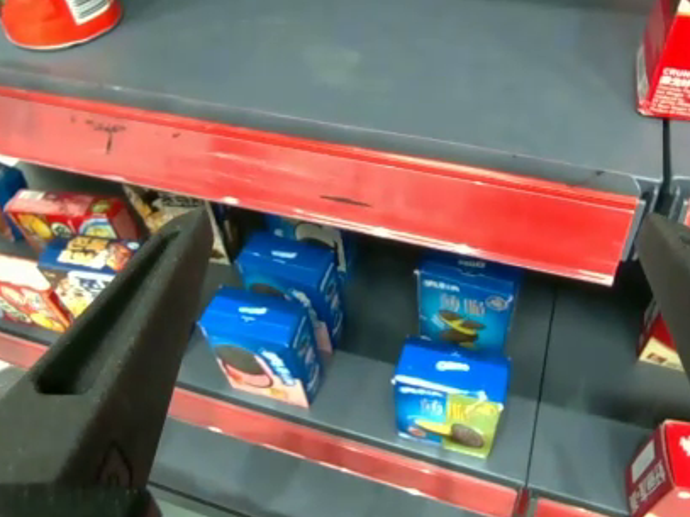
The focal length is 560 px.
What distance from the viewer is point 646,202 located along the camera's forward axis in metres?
0.224

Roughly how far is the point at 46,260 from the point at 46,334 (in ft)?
0.467

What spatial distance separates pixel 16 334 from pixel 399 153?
0.632 meters

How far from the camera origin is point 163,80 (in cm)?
30.9

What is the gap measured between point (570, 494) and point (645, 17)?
43.7 cm

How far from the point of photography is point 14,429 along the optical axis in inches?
2.87

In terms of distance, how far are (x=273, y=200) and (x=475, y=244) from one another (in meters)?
0.106

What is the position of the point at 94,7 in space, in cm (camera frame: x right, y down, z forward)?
(-14.8, -14.9, 33.6)

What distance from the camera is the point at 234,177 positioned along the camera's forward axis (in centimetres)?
29.2

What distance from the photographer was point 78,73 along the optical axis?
32.2 centimetres

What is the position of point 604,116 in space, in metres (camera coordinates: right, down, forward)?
(0.122, -0.067, 0.250)

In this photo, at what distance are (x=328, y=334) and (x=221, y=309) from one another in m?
0.124

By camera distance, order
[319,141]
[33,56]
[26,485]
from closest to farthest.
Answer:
1. [26,485]
2. [319,141]
3. [33,56]

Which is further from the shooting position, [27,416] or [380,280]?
[380,280]

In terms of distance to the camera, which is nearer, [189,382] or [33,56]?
[33,56]

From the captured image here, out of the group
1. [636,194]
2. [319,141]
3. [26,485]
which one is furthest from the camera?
[319,141]

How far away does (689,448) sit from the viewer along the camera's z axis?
17.34 inches

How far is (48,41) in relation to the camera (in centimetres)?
33.7

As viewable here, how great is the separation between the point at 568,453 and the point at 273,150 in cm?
46.0

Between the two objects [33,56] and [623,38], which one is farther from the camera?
[33,56]

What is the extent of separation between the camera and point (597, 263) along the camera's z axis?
241mm

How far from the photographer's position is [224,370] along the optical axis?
63.1cm

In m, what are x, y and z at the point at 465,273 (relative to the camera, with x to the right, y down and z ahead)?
(0.117, 0.015, 0.531)
